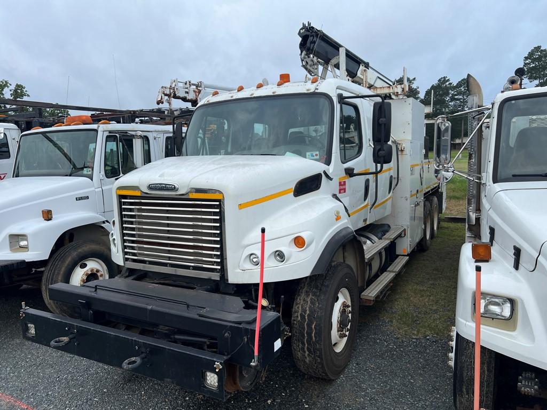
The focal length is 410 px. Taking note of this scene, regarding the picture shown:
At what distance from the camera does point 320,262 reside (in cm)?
311

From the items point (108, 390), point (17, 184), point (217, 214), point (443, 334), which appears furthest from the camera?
point (17, 184)

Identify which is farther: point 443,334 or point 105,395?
point 443,334

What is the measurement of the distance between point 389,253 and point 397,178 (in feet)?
3.72

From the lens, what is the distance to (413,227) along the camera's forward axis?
6430mm

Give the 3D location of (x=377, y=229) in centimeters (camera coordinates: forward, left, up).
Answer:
(580, -149, -35)

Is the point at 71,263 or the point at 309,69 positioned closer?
the point at 71,263

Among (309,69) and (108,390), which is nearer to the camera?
(108,390)

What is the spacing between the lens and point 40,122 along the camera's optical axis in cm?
768

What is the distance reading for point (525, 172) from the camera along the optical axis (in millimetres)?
3150

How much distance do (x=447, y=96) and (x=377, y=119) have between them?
68.9m

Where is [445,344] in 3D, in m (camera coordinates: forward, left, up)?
(4.18, -1.77, -1.44)

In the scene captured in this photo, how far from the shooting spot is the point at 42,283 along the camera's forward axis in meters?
4.49

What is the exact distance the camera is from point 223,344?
101 inches

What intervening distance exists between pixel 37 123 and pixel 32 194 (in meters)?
3.04

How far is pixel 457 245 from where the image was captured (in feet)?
27.7

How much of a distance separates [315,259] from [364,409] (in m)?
1.24

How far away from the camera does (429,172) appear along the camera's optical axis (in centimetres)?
820

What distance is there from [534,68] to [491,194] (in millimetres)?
49008

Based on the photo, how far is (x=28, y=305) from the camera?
549 cm

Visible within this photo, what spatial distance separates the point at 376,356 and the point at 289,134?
233 centimetres

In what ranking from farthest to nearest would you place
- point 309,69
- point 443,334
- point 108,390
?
point 309,69, point 443,334, point 108,390

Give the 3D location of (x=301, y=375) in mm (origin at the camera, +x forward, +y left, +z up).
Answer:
(3686, -255, -1545)
